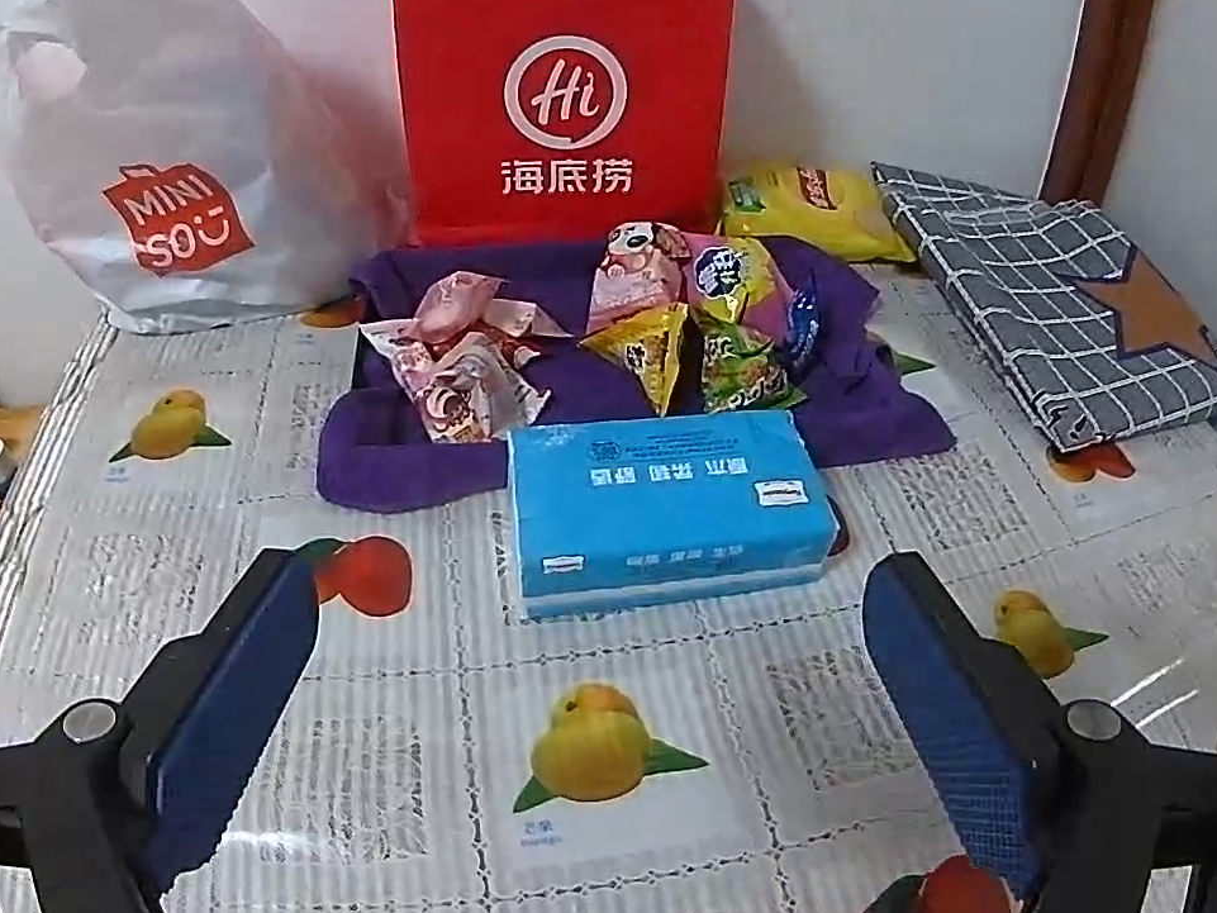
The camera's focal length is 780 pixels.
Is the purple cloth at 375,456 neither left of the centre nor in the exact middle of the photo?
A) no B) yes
A
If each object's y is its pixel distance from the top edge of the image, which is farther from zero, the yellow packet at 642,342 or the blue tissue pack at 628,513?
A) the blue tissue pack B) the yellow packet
A
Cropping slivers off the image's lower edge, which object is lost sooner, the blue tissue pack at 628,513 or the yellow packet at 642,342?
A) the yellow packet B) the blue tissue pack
B
